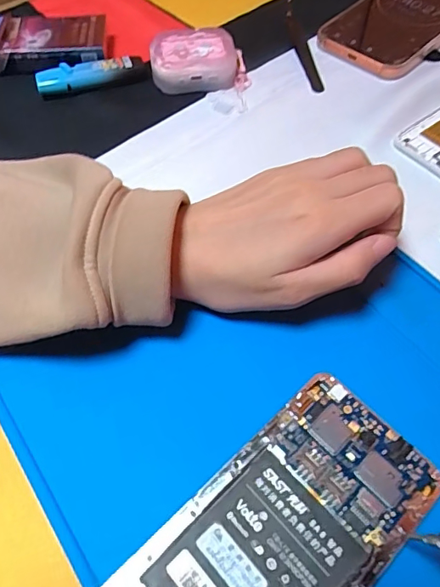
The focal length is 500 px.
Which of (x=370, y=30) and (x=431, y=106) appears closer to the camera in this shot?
(x=431, y=106)

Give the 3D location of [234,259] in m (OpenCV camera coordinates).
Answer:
(0.007, -0.017, 0.242)

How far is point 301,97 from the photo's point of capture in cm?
37.6

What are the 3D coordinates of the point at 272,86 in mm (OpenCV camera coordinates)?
(41, -163, 385)

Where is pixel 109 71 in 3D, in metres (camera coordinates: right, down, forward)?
(-0.086, -0.172, 0.375)

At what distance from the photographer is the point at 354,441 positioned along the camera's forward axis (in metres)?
0.231

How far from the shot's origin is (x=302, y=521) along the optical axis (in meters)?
0.217

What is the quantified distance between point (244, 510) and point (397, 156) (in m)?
0.250

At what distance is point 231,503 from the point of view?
0.719ft

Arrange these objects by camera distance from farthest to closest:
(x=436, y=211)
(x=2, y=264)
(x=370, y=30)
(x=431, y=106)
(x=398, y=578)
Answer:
(x=370, y=30), (x=431, y=106), (x=436, y=211), (x=2, y=264), (x=398, y=578)

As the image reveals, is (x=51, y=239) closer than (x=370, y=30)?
Yes

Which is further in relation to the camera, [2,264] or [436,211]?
[436,211]

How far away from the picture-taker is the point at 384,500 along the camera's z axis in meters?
0.219

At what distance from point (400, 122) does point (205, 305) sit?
210mm

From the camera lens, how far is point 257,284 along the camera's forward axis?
0.241 meters

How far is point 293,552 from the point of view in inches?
8.30

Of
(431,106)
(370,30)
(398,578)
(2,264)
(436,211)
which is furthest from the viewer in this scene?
(370,30)

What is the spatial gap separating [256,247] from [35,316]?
0.359ft

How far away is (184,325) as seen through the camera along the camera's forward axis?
0.268m

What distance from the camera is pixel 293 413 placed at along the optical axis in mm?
237

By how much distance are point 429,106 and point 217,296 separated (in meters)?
0.232

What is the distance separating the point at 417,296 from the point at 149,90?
247mm

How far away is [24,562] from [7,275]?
0.402ft
